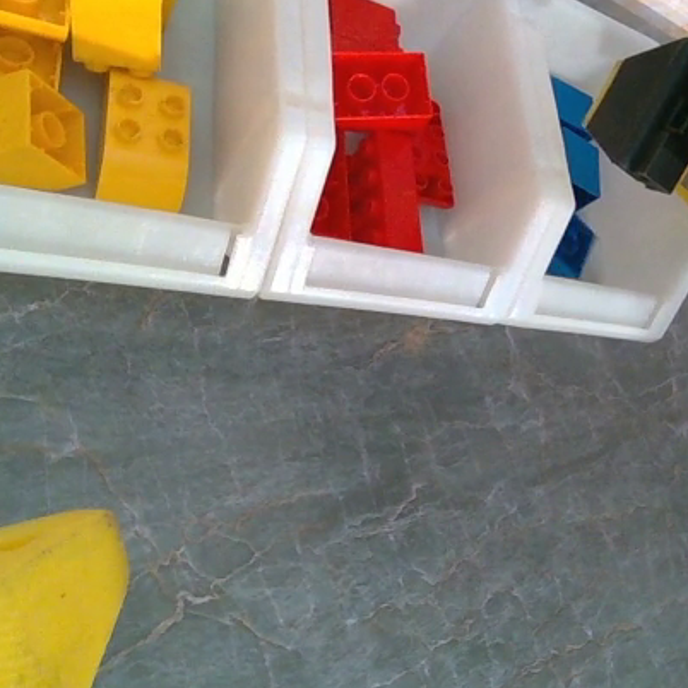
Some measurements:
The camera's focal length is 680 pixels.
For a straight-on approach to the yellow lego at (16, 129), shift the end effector 14.8 cm left and 2.3 cm up.
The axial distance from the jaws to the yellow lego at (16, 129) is 15.8 cm.
